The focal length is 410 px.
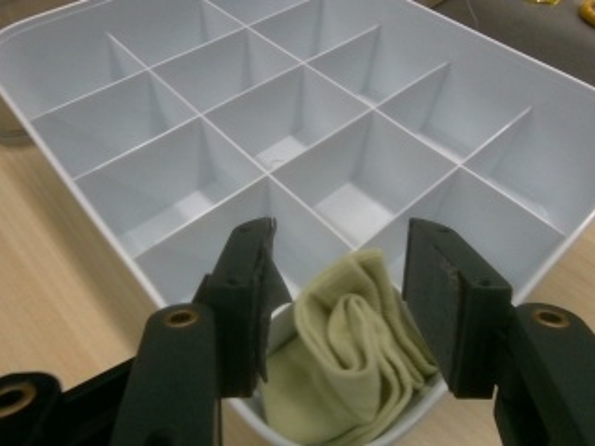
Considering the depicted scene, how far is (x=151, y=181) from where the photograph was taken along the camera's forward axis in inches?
9.41

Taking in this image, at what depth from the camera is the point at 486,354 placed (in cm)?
7.2

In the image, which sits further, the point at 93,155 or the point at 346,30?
the point at 346,30

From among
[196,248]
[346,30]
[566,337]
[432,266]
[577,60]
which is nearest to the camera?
[566,337]

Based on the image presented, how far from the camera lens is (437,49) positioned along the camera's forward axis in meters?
0.262

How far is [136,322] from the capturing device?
0.219 metres

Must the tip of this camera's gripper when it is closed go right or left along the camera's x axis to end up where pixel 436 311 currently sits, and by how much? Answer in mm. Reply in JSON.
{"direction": "right", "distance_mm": 18}

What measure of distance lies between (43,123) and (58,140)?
0.55 inches

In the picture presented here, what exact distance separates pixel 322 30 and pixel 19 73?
0.711 feet

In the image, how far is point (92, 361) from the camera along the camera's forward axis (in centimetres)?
20.7

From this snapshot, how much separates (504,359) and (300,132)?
9.74 inches

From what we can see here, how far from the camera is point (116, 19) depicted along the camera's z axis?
281 mm

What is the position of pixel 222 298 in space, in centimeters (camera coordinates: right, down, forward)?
(-1.3, 1.3, 7.2)

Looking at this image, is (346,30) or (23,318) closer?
(23,318)

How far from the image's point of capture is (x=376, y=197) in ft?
0.877

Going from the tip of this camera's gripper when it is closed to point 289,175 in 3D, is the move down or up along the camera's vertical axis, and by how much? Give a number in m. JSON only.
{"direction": "up", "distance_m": 0.033}

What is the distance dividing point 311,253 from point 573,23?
7.851 ft

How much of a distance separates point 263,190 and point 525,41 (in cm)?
211.6

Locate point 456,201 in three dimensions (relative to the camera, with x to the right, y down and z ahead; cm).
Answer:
(8.8, -1.2, 22.2)

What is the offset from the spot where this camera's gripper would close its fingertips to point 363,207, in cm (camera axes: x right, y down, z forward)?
(3.3, -1.7, 15.1)

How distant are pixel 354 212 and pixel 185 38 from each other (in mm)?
196

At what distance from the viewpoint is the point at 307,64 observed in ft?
0.866

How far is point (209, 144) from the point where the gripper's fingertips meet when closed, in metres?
0.153

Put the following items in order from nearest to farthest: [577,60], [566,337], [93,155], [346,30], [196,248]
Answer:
[566,337]
[196,248]
[93,155]
[346,30]
[577,60]

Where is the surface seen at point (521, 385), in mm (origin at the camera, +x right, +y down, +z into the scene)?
(37, 27, 65)

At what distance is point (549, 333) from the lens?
0.062 m

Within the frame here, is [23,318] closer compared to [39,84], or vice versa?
[23,318]
